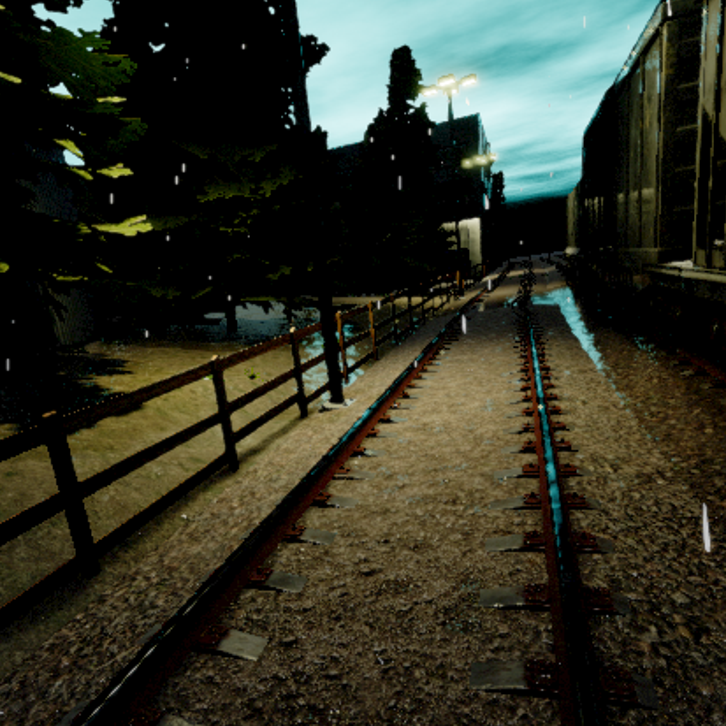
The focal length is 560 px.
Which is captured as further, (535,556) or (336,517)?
(336,517)

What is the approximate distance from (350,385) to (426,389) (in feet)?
6.90

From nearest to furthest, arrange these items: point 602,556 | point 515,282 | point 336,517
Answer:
1. point 602,556
2. point 336,517
3. point 515,282

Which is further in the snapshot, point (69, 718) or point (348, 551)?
point (348, 551)

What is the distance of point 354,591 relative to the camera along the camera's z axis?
352 cm

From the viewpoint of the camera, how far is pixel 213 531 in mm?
4723

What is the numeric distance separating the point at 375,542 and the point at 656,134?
7.91 m

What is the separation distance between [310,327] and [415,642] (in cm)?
727

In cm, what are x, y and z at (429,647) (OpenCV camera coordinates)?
(36, 154, 291)

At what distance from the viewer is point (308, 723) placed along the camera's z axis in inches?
95.0

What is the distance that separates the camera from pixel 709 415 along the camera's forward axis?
6.45m

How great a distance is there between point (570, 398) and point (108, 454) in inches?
235

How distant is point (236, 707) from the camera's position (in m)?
2.53

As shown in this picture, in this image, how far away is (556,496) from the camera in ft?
13.7

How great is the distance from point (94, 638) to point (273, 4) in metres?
16.9

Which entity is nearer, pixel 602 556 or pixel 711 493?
pixel 602 556

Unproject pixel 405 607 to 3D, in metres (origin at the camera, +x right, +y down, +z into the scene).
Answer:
(0.26, 1.49, 3.30)

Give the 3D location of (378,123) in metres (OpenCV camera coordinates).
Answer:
(0.74, -14.86, 38.64)

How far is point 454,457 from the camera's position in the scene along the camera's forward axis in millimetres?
5942

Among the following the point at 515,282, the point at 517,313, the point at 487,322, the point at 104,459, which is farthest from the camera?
the point at 515,282

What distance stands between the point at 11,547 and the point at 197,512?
1.81m

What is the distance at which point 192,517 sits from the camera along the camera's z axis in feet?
17.3

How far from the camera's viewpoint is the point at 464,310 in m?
21.9
